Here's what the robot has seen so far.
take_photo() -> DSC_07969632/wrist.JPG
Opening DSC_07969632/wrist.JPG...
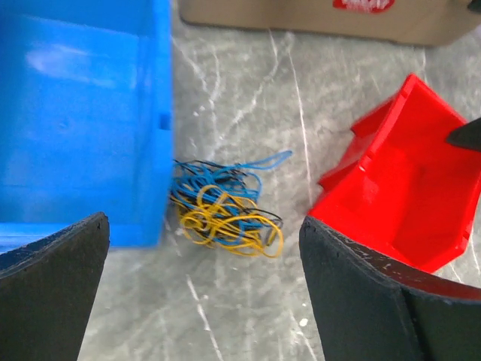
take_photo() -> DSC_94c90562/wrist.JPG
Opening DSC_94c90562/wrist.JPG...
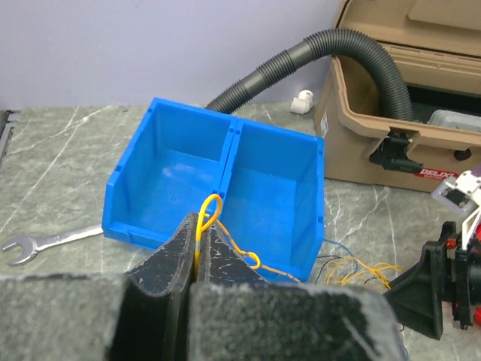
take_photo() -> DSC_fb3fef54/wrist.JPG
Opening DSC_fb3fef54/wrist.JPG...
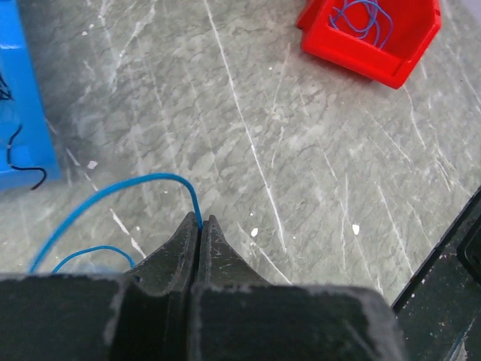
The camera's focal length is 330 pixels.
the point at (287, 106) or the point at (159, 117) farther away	The point at (287, 106)
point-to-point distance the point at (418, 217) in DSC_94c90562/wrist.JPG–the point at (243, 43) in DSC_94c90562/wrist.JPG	48.4 cm
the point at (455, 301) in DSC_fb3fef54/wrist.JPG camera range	33.6 cm
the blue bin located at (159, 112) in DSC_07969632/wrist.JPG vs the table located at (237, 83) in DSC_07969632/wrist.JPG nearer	The blue bin
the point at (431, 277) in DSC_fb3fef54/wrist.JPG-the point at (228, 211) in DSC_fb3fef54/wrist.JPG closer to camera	The point at (228, 211) in DSC_fb3fef54/wrist.JPG
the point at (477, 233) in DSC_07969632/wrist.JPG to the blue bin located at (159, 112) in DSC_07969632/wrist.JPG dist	42.5 cm
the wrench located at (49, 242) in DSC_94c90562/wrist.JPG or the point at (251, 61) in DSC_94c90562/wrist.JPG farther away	The point at (251, 61) in DSC_94c90562/wrist.JPG
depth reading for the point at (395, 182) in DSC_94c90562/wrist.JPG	65.3 cm
